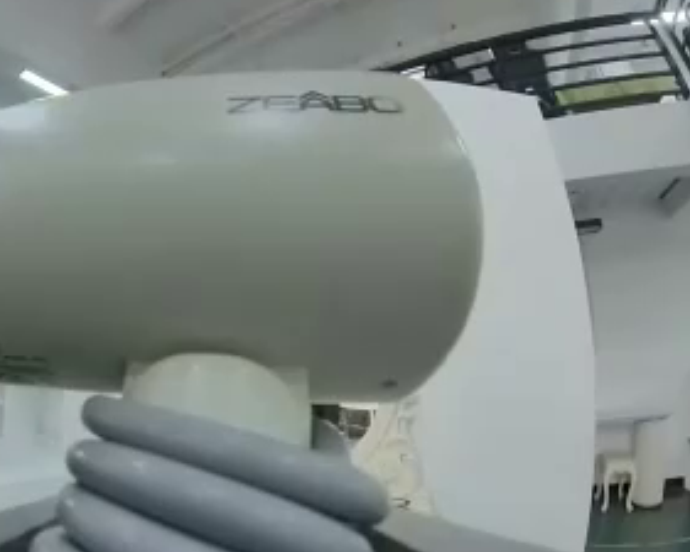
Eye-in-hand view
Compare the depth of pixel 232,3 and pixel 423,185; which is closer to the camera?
pixel 423,185
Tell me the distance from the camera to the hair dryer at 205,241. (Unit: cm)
7.1 cm
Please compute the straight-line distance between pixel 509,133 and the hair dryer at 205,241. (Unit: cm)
135.1 cm
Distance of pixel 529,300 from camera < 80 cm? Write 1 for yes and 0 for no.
0
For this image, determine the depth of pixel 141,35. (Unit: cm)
454.3 cm
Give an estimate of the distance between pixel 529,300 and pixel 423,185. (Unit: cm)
113.0 cm
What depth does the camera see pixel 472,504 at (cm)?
97.9 cm
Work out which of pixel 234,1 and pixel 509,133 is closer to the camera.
pixel 509,133
